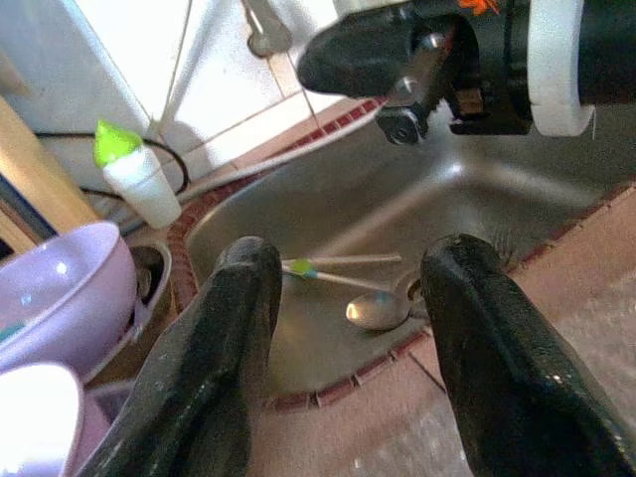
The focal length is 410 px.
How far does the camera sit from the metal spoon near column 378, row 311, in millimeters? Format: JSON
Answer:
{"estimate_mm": 418}
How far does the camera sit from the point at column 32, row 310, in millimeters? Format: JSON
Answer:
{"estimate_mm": 279}
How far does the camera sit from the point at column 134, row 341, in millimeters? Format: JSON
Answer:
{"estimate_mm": 223}
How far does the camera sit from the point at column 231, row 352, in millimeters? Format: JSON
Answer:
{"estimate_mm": 62}
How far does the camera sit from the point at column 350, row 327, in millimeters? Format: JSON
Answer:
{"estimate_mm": 421}
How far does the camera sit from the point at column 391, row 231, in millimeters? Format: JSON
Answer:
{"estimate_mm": 516}
